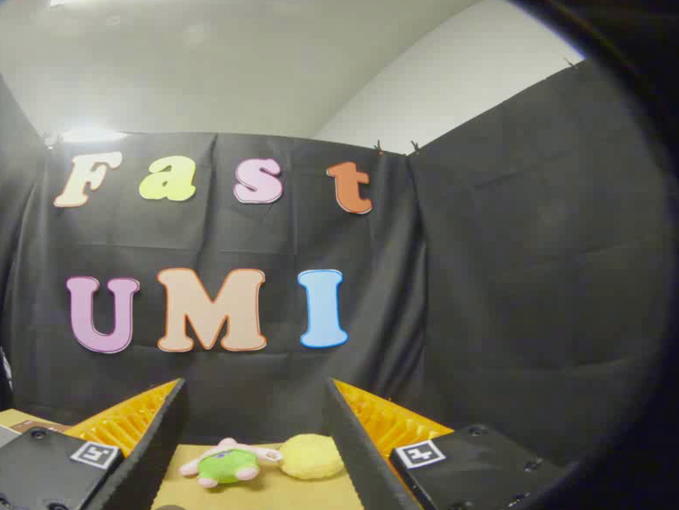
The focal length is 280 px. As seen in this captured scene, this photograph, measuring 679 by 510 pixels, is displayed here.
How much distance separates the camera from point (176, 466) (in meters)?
0.436

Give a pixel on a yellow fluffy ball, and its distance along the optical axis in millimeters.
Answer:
(311,457), 478 millimeters

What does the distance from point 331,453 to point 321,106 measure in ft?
7.997

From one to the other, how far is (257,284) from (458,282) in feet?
2.452

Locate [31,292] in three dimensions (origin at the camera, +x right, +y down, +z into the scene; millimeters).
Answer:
(-1151, 146, 595)

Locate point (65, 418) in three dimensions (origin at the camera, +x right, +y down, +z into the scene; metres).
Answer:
(-0.928, 0.683, 0.482)

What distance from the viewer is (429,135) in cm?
128.9

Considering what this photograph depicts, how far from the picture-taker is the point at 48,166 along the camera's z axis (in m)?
0.750

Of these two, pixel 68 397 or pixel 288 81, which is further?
pixel 288 81

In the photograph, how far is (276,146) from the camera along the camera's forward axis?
1.239 metres

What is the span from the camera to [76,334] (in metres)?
0.651

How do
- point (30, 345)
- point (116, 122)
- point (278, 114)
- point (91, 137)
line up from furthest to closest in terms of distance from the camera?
point (278, 114) > point (116, 122) > point (91, 137) > point (30, 345)

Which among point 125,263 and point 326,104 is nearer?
point 125,263

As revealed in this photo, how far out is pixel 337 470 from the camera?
453 millimetres

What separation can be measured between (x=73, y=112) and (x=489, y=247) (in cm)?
249.3

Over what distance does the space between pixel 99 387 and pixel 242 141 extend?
1.347 metres

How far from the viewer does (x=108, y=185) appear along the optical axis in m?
0.878

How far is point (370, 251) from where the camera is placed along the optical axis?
1.174m
